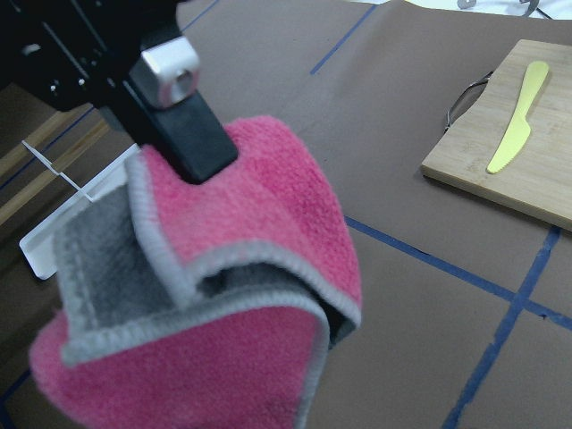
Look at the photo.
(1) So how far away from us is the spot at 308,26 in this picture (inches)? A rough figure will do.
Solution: Roughly 29 inches
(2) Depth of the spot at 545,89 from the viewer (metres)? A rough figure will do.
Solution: Roughly 0.47 metres
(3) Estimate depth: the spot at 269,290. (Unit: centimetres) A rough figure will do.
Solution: Roughly 12 centimetres
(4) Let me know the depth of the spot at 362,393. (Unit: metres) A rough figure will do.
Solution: Roughly 0.36 metres
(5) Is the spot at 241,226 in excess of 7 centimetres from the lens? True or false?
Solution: True
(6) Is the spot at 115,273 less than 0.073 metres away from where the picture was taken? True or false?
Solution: False
